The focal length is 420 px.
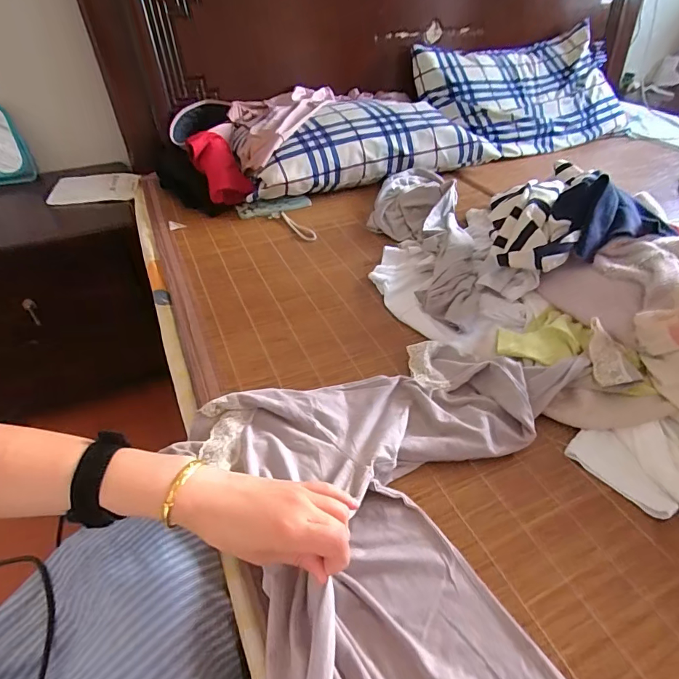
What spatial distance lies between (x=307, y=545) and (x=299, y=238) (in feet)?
2.122

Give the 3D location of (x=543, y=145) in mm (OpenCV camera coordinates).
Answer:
(585, -558, 1197)

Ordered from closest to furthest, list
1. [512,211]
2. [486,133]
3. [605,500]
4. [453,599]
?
[453,599]
[605,500]
[512,211]
[486,133]

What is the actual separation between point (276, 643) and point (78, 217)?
1074mm

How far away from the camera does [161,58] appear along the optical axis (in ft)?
3.399

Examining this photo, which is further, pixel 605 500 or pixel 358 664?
pixel 605 500

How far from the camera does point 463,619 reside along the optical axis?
13.80 inches

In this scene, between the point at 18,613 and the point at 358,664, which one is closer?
the point at 358,664

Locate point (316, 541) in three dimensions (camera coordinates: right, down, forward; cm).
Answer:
(-1.6, 14.5, 29.9)

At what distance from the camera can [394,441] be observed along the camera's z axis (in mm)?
448

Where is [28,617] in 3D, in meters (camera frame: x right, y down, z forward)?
(-0.292, 0.262, 0.393)

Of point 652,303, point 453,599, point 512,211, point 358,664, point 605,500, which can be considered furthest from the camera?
point 512,211

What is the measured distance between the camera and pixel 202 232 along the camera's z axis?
85.9cm

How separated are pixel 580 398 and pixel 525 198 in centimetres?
33.5

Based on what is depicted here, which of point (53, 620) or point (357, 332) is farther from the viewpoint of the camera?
point (357, 332)

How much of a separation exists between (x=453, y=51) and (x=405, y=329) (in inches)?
41.50

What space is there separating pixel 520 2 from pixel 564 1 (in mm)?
209

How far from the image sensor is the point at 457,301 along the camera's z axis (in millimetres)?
634

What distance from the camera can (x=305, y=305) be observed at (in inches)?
26.94

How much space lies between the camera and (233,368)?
0.577 m

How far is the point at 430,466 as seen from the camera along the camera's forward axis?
457mm

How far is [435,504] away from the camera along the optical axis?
0.428 m

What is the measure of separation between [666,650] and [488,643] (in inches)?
5.57
